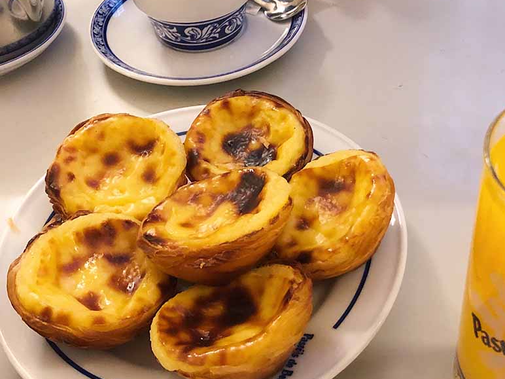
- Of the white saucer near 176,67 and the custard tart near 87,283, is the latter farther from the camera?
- No
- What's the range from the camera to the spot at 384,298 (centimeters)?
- It's 52.2 cm away.
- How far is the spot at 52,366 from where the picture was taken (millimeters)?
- 509 mm.
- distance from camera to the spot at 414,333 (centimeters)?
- Maybe 54.1 cm.
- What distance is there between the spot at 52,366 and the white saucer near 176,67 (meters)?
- Approximately 0.245 m.
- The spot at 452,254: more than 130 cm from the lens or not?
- No
